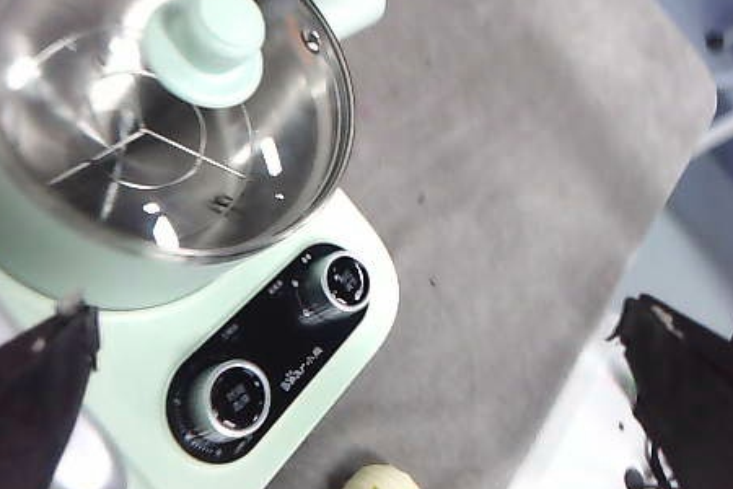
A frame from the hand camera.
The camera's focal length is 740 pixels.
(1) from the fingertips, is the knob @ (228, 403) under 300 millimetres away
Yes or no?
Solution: yes
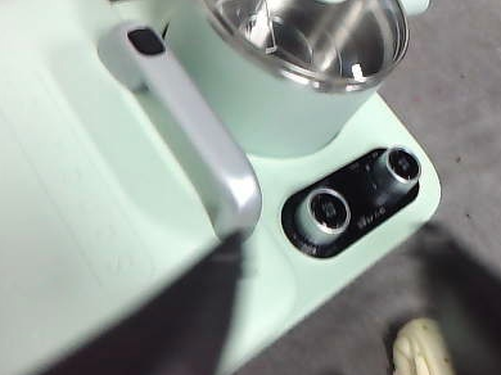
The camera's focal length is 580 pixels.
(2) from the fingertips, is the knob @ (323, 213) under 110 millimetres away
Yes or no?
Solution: no
